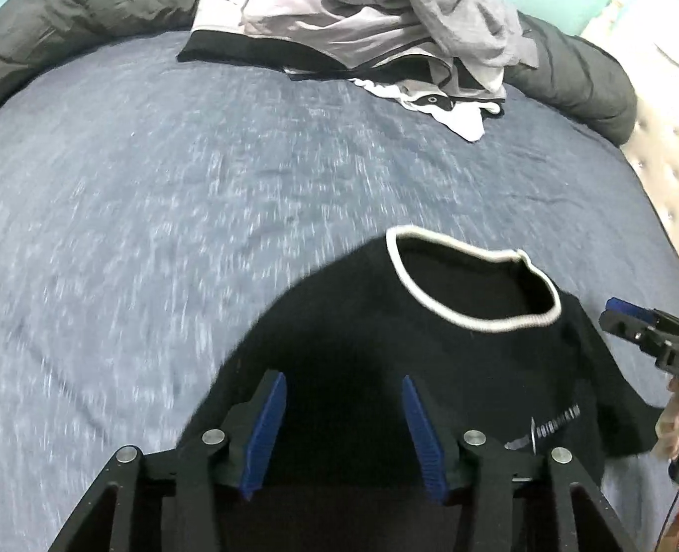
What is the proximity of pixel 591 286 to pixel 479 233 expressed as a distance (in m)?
0.217

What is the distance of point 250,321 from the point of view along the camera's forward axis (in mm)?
199

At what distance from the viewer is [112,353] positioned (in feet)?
0.533

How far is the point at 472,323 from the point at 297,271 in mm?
142

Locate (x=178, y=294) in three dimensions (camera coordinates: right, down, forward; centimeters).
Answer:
(-11.1, 1.1, 19.3)

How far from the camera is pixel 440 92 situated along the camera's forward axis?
35.9 cm

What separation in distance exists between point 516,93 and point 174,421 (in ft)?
2.685

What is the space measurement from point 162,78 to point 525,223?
493 millimetres

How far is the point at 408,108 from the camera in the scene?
0.367 metres

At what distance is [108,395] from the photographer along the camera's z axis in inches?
5.89

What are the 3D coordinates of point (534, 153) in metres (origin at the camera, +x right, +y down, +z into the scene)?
(0.335, -0.220, 0.428)

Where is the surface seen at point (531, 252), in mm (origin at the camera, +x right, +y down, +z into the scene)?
(224, -31, 311)

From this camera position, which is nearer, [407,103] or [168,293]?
[168,293]

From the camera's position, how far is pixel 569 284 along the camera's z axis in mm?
310

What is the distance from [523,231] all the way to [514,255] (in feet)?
0.296

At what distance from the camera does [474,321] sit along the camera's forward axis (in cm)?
22.8

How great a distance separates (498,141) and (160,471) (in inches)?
20.55

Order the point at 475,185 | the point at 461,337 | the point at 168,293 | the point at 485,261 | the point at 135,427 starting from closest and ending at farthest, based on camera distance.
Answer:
the point at 135,427
the point at 168,293
the point at 461,337
the point at 485,261
the point at 475,185

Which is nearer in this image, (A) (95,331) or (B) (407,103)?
(A) (95,331)

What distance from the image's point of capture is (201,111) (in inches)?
10.69

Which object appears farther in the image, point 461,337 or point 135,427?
point 461,337

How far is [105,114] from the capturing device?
0.245 meters

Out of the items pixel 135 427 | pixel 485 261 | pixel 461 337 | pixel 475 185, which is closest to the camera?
pixel 135 427
